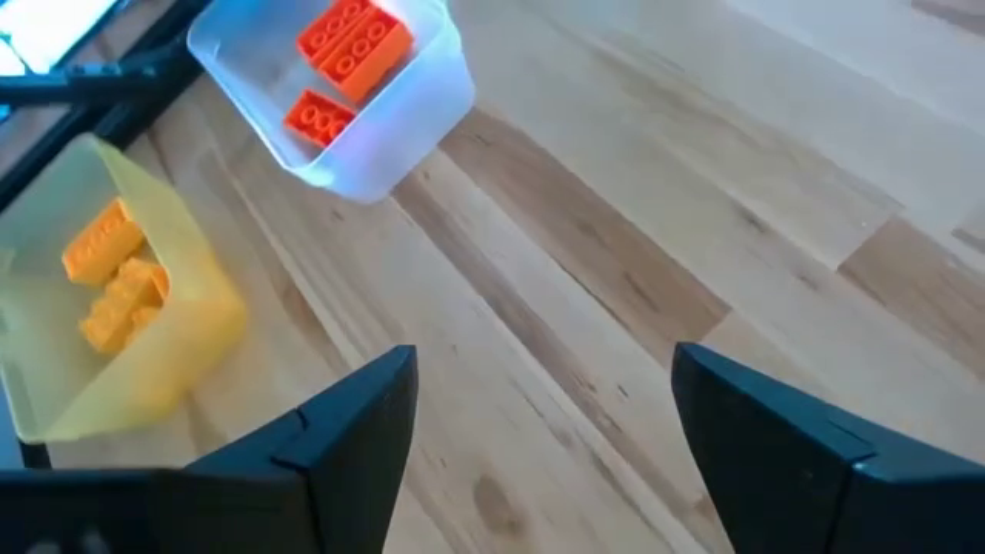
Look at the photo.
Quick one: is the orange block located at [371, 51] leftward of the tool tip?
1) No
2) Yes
2
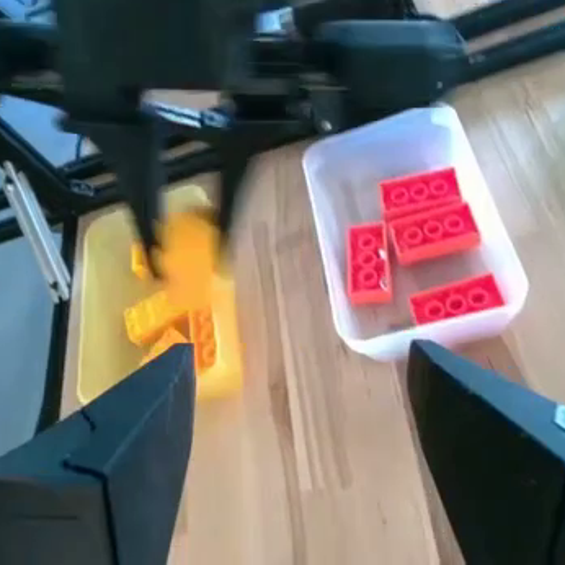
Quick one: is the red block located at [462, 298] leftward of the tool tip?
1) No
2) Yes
1
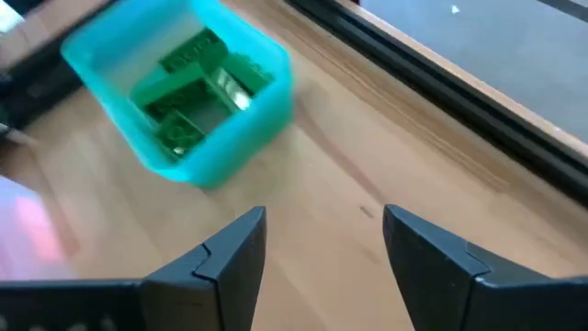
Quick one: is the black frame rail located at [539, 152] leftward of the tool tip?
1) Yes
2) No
2
